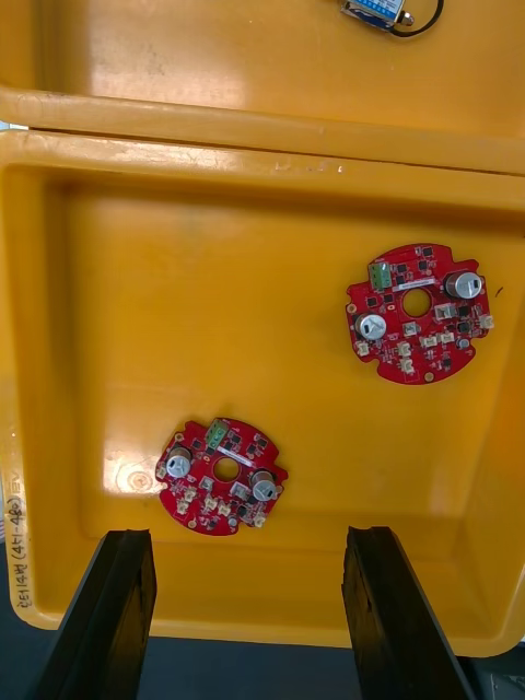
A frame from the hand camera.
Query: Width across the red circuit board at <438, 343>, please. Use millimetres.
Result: 91 mm
